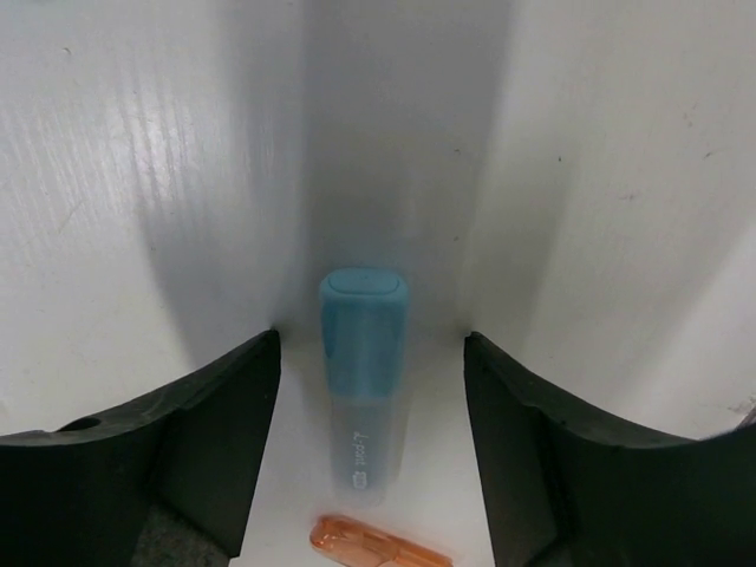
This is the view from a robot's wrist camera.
### At which pixel can you see an orange marker, and how far away, in meters?
x=378, y=543, 0.222 metres

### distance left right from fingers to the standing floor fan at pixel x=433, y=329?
No standing floor fan in this image

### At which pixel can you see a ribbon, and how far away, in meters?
Not in the image

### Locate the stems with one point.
Not in this picture

